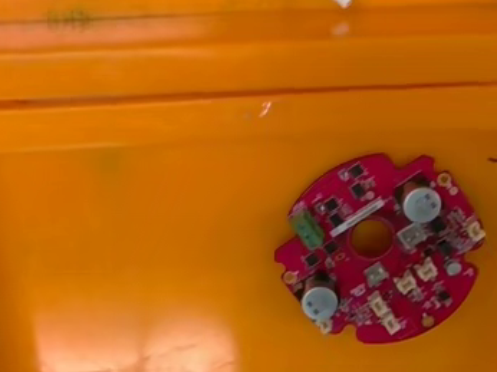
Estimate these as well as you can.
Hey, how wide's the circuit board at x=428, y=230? The circuit board at x=428, y=230 has a width of 3.4 inches.
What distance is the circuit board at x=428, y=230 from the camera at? In camera coordinates, the circuit board at x=428, y=230 has a depth of 10.2 inches.
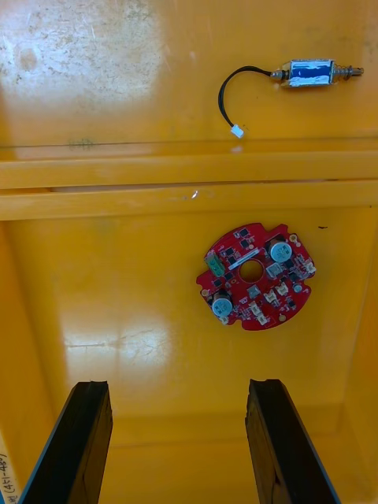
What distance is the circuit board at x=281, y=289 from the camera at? In camera coordinates, the circuit board at x=281, y=289 has a depth of 10.0 inches.
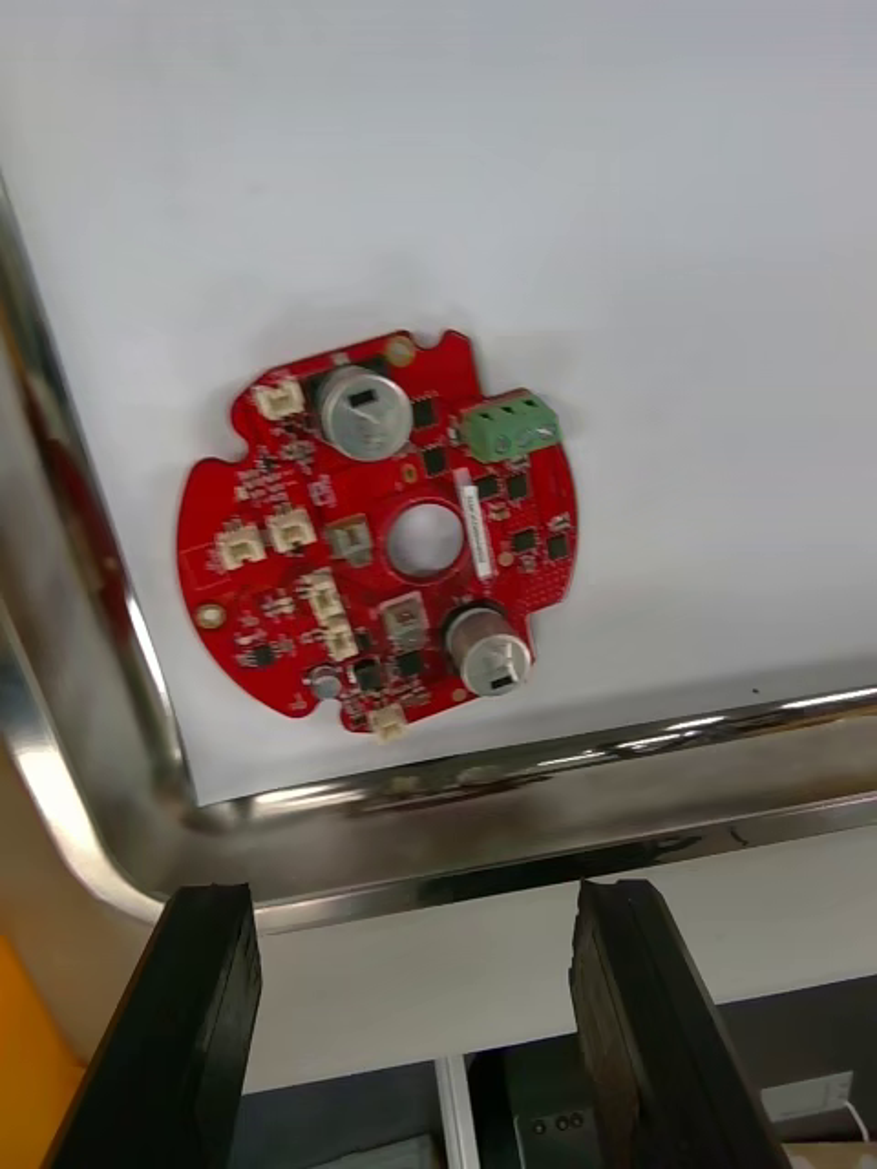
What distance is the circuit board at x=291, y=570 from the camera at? In camera coordinates, the circuit board at x=291, y=570 has a depth of 6.1 inches.
